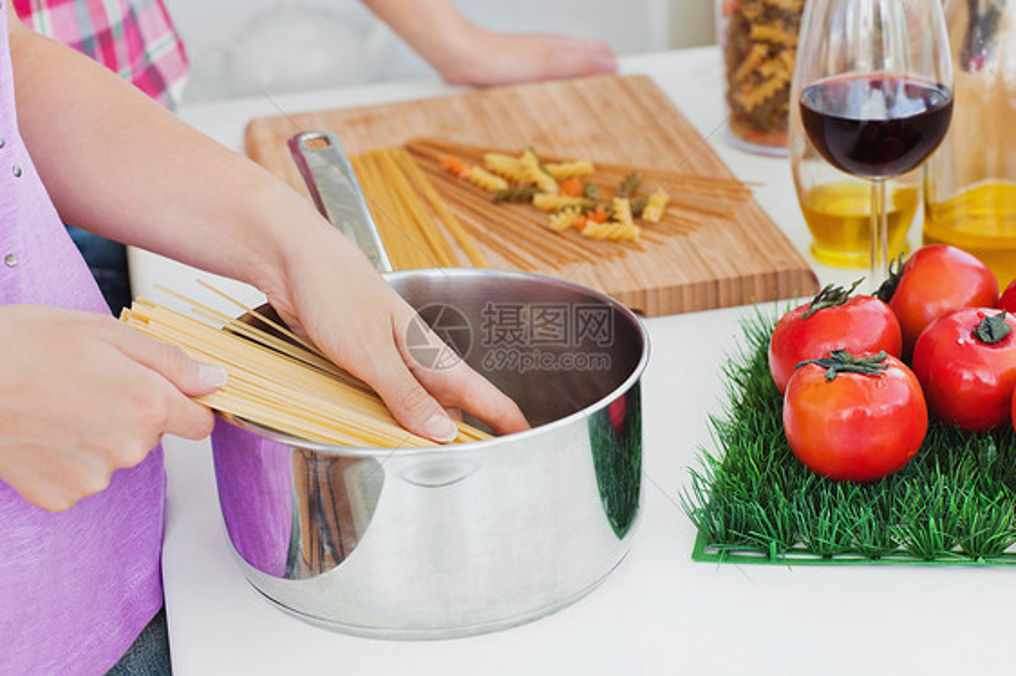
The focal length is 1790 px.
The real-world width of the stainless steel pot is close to 7.6 inches.
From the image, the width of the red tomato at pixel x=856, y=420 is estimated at 2.6 inches.
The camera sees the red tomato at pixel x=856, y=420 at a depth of 31.9 inches.
